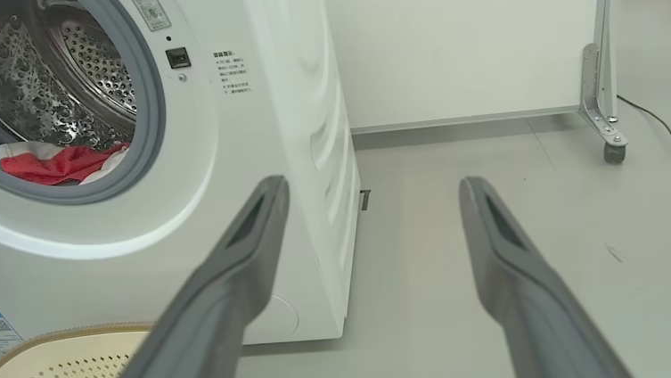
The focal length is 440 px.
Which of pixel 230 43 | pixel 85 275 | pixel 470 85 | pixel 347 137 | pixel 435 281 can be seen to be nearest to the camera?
pixel 230 43

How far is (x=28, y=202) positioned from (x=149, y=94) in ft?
0.877

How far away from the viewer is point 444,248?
87.1 centimetres

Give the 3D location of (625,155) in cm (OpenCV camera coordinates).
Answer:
(70.2, -8.2, 102.4)

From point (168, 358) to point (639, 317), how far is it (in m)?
0.791

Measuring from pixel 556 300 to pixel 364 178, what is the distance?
108.3 centimetres

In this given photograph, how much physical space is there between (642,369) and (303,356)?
50.1cm

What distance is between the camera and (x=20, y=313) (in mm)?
710

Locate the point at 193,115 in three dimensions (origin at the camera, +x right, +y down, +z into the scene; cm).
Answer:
(-16.8, -8.7, 51.6)

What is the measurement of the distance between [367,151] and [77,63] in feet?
2.459

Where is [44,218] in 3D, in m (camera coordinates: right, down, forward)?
(-0.410, 0.041, 0.621)

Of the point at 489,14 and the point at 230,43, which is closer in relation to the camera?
the point at 230,43

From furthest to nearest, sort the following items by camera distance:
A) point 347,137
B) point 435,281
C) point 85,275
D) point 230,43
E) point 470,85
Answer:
point 470,85 → point 347,137 → point 435,281 → point 85,275 → point 230,43

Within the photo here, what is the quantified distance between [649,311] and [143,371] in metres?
0.812

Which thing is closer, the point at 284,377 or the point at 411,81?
the point at 284,377

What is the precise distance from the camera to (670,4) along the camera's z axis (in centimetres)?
210.2

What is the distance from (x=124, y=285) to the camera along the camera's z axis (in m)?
0.652

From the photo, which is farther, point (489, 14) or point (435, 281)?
point (489, 14)

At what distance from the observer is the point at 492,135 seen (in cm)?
122.8

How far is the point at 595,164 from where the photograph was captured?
1022 millimetres

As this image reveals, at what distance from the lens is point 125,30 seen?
1.534ft

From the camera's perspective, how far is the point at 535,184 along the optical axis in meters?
0.998

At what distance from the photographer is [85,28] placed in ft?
2.464
